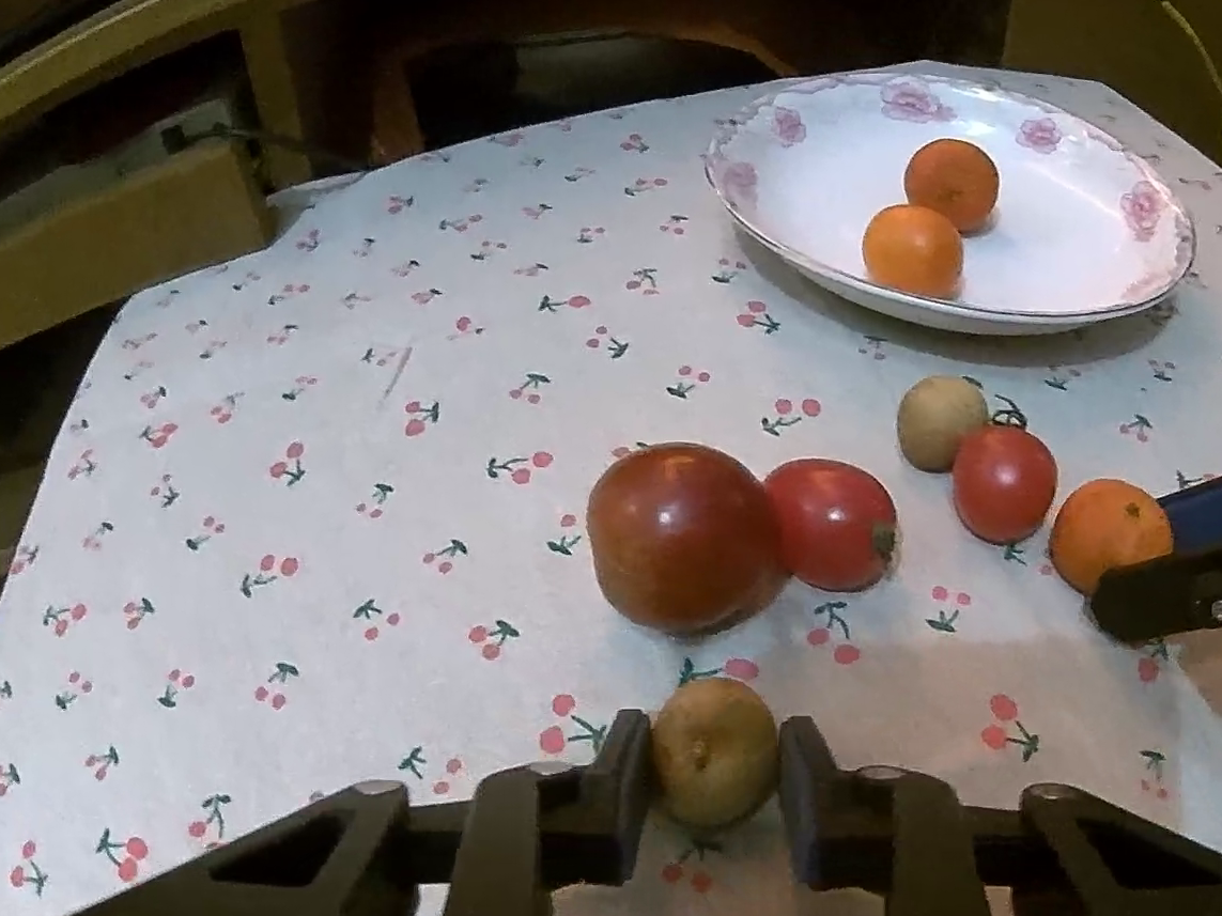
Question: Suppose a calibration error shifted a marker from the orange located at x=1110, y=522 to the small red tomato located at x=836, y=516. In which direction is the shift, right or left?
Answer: Left.

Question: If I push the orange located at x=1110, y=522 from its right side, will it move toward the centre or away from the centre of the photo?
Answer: Toward the centre.

